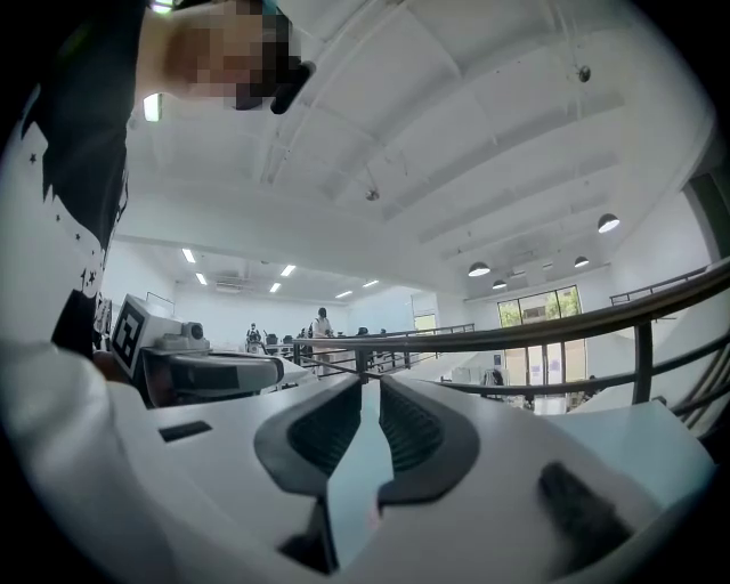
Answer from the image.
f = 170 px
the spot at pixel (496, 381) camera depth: 6.73m
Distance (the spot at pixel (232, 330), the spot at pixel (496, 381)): 12.39m
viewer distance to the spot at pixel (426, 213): 4.10m
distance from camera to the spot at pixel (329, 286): 7.33m
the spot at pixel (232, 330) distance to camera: 6.00m
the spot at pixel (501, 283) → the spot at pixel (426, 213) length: 4.05m
